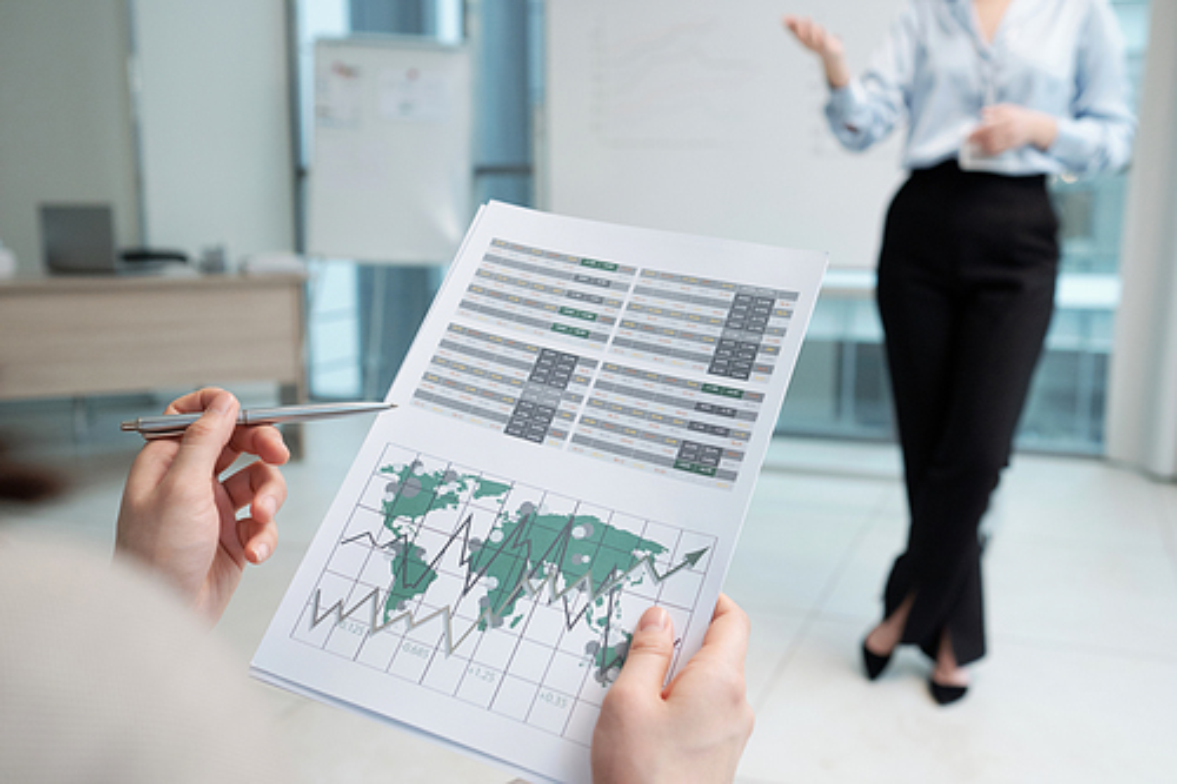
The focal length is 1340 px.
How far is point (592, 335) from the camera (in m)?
1.203
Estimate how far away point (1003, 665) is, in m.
3.044
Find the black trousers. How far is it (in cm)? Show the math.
Location: (959, 373)
Edges: (931, 655), (978, 175)
Span in pixels = √((978 − 931)² + (655 − 175)²) = 482 px
Actual span ≈ 97.6 cm
Distance = focal length × actual span / span in pixels = 1340 × 97.6 / 482 = 271.3 cm
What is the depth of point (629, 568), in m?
1.090
